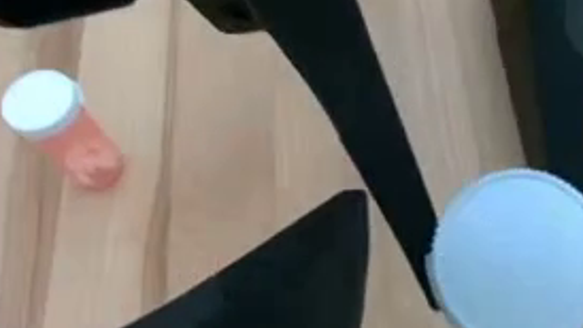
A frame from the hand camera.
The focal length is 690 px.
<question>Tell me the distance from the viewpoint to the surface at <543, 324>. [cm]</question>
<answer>Approximately 10 cm</answer>
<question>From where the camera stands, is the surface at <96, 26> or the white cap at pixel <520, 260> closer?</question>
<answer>The white cap at pixel <520, 260></answer>
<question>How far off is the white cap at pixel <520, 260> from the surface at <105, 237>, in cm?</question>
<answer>Approximately 25 cm</answer>
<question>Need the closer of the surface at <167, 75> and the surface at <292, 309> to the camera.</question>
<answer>The surface at <292, 309></answer>
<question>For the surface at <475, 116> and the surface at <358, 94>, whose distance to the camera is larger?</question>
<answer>The surface at <475, 116></answer>
